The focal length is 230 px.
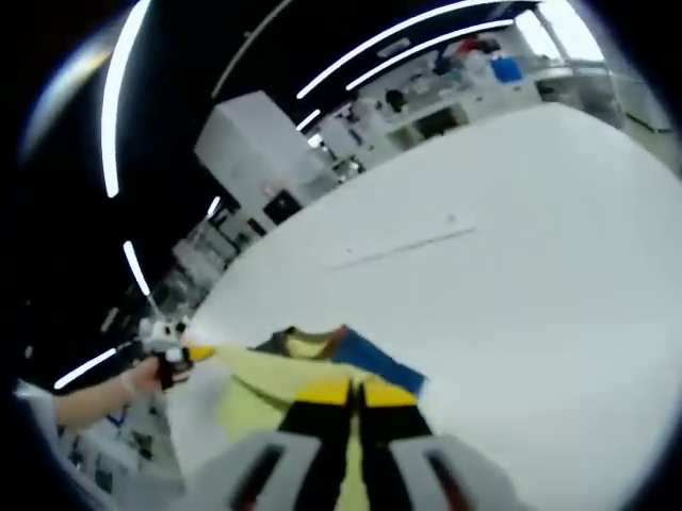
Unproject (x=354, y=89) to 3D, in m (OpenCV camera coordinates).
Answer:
(0.089, -4.842, 4.384)

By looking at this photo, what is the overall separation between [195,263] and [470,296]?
6004 mm

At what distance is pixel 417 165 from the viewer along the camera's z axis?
575 millimetres

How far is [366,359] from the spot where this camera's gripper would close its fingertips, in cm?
10.2

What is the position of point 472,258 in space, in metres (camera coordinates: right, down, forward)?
(0.143, -0.019, 0.236)

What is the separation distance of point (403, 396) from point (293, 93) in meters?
5.600

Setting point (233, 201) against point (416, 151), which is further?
point (233, 201)

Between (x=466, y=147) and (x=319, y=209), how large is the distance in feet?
2.068

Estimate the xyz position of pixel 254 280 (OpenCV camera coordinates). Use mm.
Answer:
(-366, 23, 792)

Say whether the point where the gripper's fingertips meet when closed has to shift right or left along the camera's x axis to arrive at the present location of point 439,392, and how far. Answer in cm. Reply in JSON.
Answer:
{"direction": "right", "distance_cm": 6.3}

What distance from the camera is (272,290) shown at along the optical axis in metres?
0.581

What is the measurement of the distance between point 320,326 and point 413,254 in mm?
175

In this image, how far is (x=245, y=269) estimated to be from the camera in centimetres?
106.4

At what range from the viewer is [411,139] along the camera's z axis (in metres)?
2.338

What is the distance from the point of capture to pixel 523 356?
0.129m

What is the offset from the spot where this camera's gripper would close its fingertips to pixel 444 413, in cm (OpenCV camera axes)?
(6.3, 5.5, 1.4)

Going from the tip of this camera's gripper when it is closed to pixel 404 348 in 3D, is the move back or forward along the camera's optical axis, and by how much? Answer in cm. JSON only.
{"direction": "forward", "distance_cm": 8.7}

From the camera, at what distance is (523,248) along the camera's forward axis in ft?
0.628

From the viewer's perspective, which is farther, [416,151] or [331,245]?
[416,151]

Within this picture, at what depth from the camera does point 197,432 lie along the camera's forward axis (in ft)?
1.038

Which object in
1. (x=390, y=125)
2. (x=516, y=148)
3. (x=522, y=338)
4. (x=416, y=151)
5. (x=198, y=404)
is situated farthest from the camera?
(x=390, y=125)

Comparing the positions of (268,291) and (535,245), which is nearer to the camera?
(535,245)

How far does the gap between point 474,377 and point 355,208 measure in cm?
55.5

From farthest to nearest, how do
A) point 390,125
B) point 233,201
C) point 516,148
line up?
point 233,201 > point 390,125 > point 516,148

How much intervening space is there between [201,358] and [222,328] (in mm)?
388

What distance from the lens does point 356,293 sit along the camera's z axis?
1.102 ft

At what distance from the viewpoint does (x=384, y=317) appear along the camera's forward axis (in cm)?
26.4
